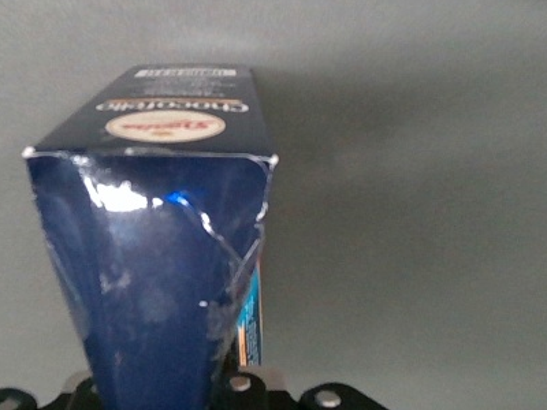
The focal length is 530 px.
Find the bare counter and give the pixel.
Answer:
[432, 34]

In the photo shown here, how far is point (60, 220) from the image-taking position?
82 millimetres

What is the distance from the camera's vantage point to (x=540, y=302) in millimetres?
297

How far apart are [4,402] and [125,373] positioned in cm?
3.6

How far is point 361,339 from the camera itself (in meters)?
0.296

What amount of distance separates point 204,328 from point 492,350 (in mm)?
259

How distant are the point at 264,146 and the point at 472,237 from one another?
21.3cm

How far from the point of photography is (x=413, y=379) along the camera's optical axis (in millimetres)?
310

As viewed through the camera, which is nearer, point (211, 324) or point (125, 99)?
point (211, 324)

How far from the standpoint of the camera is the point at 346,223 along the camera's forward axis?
0.864 ft

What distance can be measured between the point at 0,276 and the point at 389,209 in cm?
20.2

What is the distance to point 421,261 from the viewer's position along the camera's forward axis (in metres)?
0.279

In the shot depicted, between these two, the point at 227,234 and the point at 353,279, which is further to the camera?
the point at 353,279

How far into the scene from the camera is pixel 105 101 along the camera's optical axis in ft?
0.390

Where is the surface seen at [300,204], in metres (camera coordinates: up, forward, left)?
(0.001, 0.255, -0.012)

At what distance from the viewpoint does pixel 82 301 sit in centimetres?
8.7

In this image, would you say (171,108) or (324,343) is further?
(324,343)

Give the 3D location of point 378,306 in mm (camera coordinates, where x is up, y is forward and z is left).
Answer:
(-53, 288, -54)
